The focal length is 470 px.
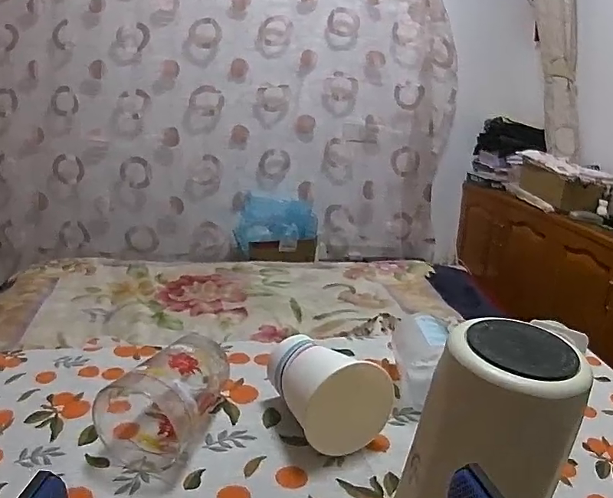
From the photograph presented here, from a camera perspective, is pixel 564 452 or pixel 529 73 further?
pixel 529 73

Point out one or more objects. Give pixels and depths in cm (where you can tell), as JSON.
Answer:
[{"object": "white cup", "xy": [330, 393], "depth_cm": 28.8}, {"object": "tall cream cup", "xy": [483, 463]}, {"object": "clear glass", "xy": [158, 413]}]

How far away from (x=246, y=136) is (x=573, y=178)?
1.432m

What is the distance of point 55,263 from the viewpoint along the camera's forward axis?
1.360 m

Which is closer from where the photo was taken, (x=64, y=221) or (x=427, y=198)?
(x=64, y=221)

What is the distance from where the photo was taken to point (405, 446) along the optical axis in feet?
1.040

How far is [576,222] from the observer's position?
1602 millimetres

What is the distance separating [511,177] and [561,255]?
558 millimetres

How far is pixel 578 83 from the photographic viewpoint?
6.501ft

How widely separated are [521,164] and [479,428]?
2044mm

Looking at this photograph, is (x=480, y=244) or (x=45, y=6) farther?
(x=480, y=244)

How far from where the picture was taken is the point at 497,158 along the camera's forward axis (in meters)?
2.174

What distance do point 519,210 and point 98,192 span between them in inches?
74.63

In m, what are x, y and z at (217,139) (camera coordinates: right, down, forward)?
(-0.399, -0.517, 2.121)

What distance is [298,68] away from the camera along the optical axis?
82.76 inches

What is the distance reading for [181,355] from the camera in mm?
313

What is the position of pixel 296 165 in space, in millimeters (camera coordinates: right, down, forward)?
(-41, -401, 2225)

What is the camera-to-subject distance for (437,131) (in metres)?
2.272
